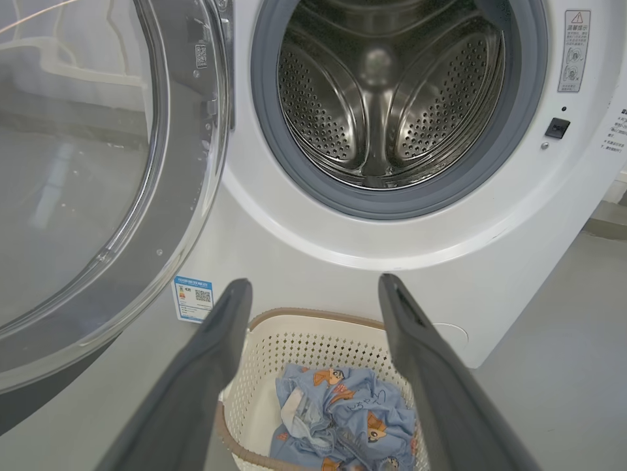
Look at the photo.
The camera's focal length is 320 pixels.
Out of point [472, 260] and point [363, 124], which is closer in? Point [472, 260] is nearer the lens.
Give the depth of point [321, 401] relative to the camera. It's roughly 425 mm from the lens.
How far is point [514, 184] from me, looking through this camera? 393 mm, roughly.
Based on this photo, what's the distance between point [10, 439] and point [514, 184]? Around 740 mm.
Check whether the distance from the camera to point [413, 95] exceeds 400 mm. Yes.
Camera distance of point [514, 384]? Maybe 594 mm.
